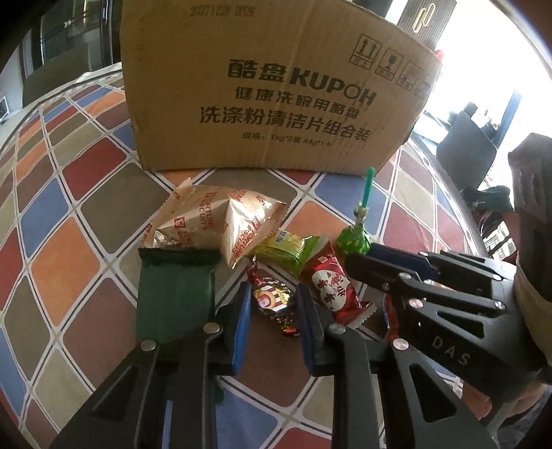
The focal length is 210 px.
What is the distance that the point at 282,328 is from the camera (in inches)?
4.55

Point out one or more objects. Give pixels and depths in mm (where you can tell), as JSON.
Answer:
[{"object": "green snack pack", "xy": [286, 250], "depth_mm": 128}, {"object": "dark green packet", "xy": [174, 294], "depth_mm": 104}, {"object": "chair", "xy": [465, 148]}, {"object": "red candy pack", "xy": [333, 288], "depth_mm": 118}, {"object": "cardboard box", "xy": [276, 82], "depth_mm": 109}]

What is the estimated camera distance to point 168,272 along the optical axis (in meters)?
0.109

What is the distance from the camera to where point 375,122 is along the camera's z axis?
0.144 metres

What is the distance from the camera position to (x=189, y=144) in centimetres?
14.0

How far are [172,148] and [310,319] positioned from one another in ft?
0.476

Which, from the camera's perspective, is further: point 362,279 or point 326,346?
point 362,279

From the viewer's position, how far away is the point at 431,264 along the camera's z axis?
0.398 ft

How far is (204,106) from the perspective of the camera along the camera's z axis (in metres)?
0.115

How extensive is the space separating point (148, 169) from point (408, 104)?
0.220 metres

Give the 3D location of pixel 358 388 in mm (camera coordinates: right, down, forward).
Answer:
(25, 48, 45)

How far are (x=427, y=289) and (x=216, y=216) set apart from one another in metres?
0.115

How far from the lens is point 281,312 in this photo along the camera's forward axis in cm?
11.1

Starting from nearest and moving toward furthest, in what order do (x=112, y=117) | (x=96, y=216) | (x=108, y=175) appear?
(x=96, y=216) → (x=108, y=175) → (x=112, y=117)

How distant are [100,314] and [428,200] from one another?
36.2cm

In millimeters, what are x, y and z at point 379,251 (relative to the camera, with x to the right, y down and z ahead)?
(75, 19, 141)

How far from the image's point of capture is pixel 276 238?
133 millimetres

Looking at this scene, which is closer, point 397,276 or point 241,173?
point 397,276
